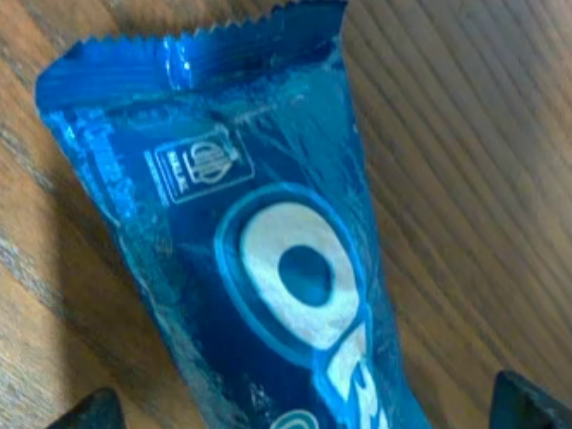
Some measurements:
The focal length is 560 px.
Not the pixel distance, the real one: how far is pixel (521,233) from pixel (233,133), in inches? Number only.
4.1
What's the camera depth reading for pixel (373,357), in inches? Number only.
4.3
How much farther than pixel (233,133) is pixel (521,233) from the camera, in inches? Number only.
2.7
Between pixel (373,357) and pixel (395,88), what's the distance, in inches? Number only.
2.7
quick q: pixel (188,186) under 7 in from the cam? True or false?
True.
